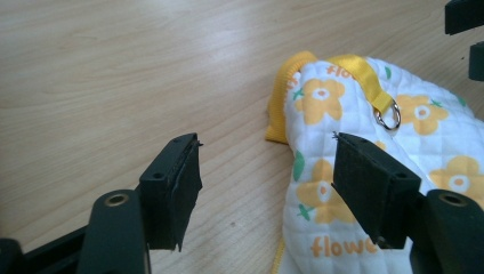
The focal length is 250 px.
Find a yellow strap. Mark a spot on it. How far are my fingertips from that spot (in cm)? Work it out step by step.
Where the fingertips would meet: pixel (264, 151), depth: about 11.2 cm
Yellow strap: pixel (349, 62), depth: about 14.6 cm
Forward = object depth - fingertip depth = 14.6 - 11.2 = 3.4 cm
Right of the fingertips: about 5.4 cm
Down from the fingertips: about -5.1 cm
Distance = sqrt(forward^2 + right^2 + down^2) = sqrt(3.4^2 + 5.4^2 + (-5.1)^2) = 8.2 cm
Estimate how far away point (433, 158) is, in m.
0.14
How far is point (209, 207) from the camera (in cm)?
14.9
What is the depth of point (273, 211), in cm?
15.0
